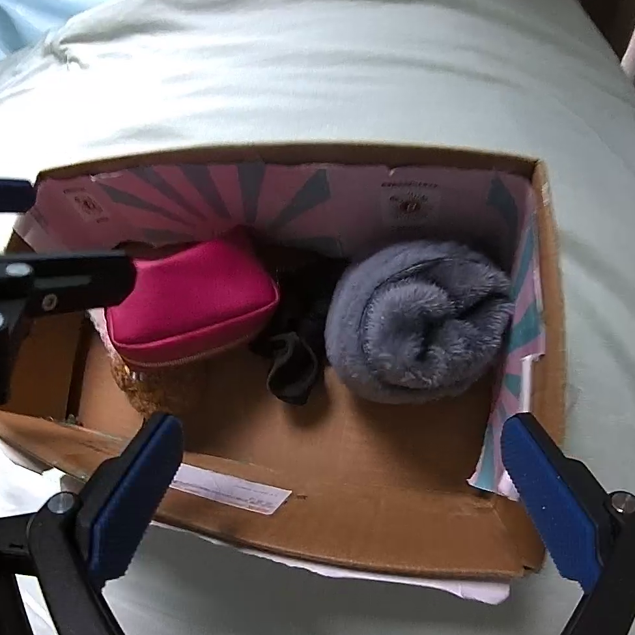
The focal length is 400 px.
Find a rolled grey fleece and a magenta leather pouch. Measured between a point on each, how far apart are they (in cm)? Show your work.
Rolled grey fleece: at (420, 321), depth ~ 14.7 cm
Magenta leather pouch: at (195, 308), depth ~ 18.2 cm
Offset in the image plane ~ 9.8 cm
Depth offset = 18.2 - 14.7 = 3.5 cm
Total distance = sqrt(offset in the image plane**2 + depth offset**2) = sqrt(9.8**2 + 3.5**2) = 10.4 cm
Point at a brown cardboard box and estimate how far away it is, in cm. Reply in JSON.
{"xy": [404, 503], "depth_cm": 16.3}
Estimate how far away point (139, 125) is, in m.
0.33
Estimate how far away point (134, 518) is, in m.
0.07
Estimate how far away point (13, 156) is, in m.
0.38
